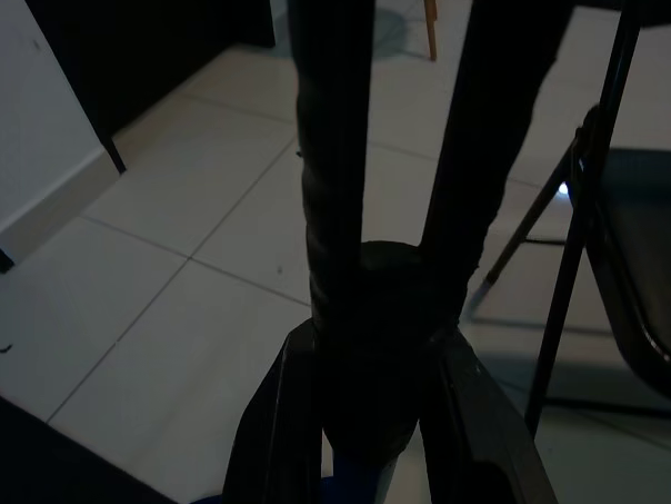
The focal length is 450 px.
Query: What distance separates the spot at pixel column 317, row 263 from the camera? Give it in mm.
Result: approx. 65 mm
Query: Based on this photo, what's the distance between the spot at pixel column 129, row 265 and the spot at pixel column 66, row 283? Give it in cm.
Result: approx. 13.9 cm
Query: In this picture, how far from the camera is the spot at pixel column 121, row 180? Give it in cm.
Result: approx. 120.1 cm
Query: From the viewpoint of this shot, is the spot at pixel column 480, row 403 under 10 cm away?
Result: yep
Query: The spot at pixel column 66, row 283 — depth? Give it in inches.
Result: approx. 39.0 in
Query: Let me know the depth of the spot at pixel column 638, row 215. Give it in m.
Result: approx. 0.552 m
